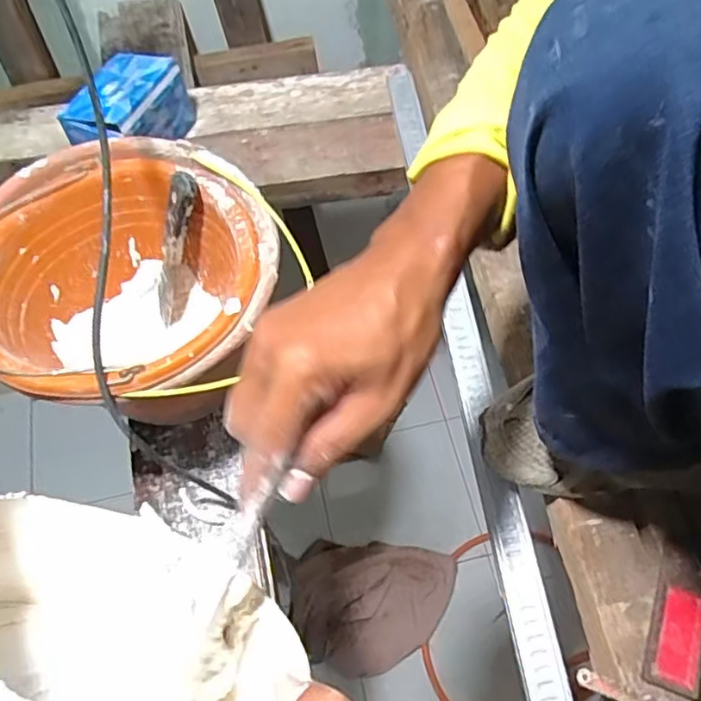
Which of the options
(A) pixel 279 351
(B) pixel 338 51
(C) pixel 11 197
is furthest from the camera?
(B) pixel 338 51

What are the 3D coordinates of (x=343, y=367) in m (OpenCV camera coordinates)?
(-0.003, 0.008, 0.295)

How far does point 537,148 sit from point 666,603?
443 millimetres

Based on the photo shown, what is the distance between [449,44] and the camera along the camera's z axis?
0.85 metres

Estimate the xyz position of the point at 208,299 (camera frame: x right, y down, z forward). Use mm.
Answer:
(-160, -57, 714)

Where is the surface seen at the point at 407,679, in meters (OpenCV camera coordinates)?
(0.147, 0.846, 1.599)

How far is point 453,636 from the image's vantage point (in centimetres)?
160.1

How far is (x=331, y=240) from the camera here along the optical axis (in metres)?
1.17

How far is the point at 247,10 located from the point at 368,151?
0.39 m

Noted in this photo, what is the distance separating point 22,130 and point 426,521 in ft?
4.15

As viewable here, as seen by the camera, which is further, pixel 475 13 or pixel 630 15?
pixel 475 13

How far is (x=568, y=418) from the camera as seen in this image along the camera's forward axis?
0.40m

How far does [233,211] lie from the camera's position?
1.950 feet

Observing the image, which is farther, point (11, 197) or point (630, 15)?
point (11, 197)

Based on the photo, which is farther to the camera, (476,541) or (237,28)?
(476,541)

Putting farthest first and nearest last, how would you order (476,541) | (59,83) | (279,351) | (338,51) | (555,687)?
(476,541), (338,51), (59,83), (555,687), (279,351)

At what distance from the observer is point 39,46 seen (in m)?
1.00

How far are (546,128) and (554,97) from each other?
0.038 ft

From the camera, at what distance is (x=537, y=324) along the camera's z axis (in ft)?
1.09

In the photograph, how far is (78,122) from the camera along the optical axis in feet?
2.43

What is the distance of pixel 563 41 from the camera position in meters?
0.21

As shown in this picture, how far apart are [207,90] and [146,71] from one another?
0.424 ft

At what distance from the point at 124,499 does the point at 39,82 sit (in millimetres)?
1118
